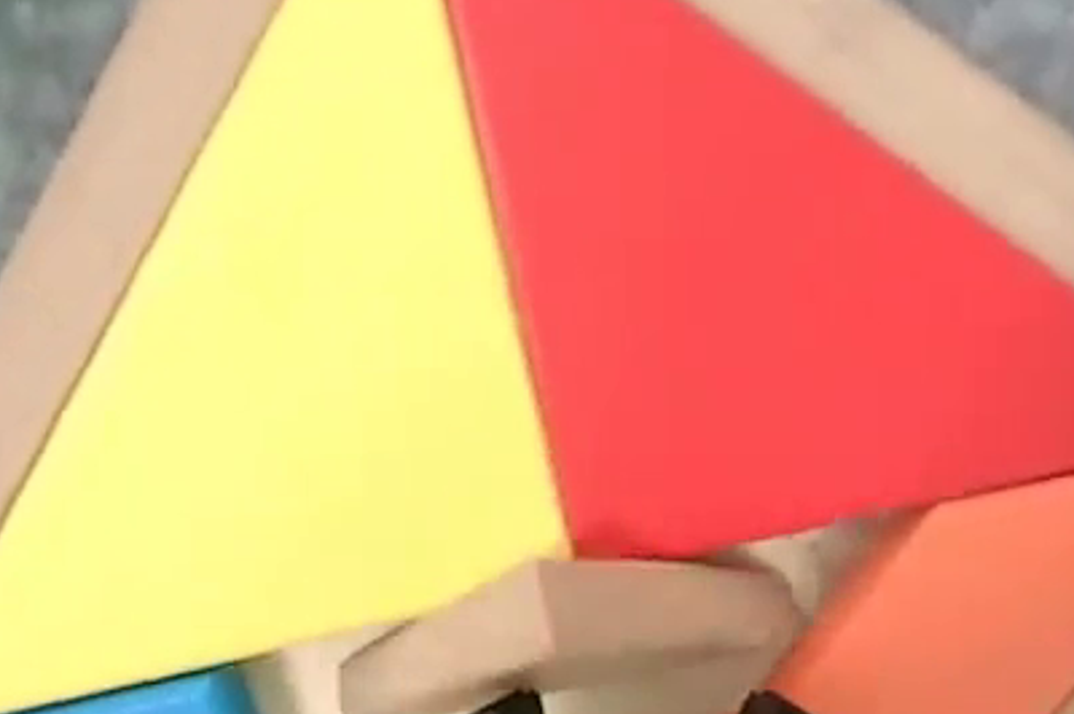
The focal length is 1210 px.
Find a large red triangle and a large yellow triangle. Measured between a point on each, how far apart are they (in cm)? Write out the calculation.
Large red triangle: pixel (785, 339), depth ≈ 11.5 cm
Large yellow triangle: pixel (294, 452), depth ≈ 11.5 cm
Gap across the image ≈ 4.8 cm
Depth gap = 11.5 - 11.5 = 0.0 cm
Straight-line distance = √(gap across the image² + depth gap²) = √(4.8² + 0.0²) = 4.8 cm
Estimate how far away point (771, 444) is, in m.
0.12
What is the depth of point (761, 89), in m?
0.11
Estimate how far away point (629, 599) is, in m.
0.12
